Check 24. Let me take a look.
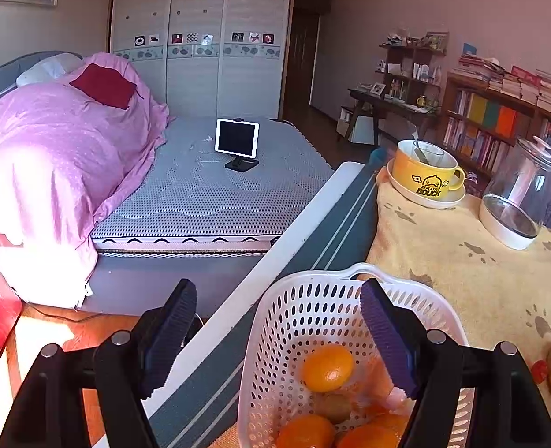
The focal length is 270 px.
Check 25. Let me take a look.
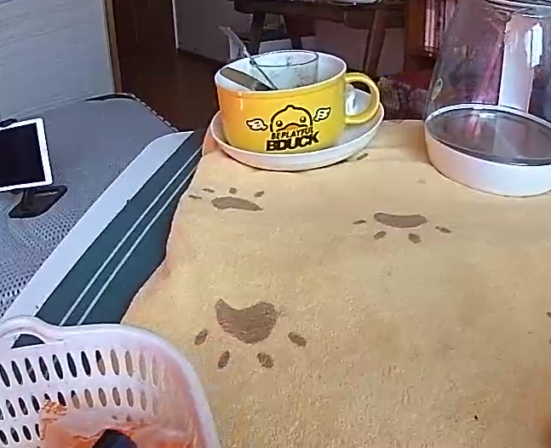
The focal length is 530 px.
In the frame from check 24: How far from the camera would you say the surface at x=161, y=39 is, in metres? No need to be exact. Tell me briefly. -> Depth: 2.6 metres.
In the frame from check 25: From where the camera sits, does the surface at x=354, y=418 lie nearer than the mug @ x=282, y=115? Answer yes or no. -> Yes.
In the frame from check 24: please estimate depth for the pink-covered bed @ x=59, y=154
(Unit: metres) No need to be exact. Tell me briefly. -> It's about 0.7 metres away.
